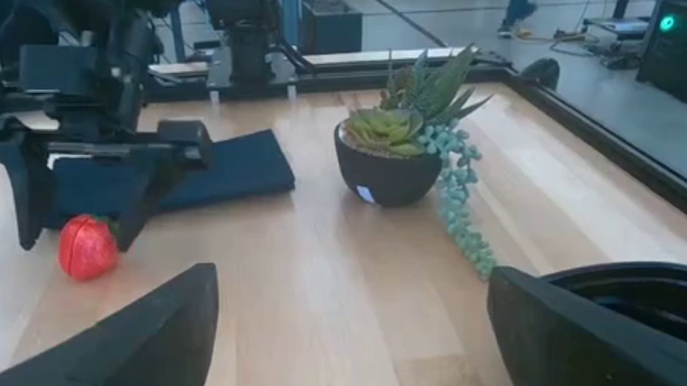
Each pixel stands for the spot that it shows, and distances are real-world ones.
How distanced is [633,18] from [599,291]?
382.1 cm

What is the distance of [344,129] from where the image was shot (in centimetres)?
43.5

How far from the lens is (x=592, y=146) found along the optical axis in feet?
1.84

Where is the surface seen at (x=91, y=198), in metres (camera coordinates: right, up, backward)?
(-0.222, -0.004, -0.418)

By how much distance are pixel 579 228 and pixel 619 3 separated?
149.17 inches

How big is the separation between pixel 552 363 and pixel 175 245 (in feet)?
1.16

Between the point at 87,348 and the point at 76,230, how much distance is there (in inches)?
12.48

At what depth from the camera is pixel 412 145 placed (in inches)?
16.18

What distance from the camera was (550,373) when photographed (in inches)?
3.27

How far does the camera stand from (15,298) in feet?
1.09

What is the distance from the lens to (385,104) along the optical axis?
0.46m

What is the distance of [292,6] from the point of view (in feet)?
6.94

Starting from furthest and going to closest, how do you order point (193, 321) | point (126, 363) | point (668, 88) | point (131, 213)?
point (668, 88)
point (131, 213)
point (193, 321)
point (126, 363)

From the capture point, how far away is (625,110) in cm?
268.5

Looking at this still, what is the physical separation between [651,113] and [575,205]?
2.60 m

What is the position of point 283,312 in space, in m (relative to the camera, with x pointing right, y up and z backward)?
(-0.041, -0.081, -0.329)

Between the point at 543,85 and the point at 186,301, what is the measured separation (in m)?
0.69

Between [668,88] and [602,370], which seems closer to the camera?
[602,370]

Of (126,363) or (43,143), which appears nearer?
(126,363)

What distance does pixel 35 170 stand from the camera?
35.0 centimetres

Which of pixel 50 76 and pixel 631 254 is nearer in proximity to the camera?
pixel 50 76

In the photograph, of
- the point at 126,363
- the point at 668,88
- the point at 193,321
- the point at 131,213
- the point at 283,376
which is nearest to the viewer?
the point at 126,363

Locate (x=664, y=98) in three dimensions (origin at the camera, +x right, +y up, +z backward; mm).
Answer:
(1723, 507, -2830)
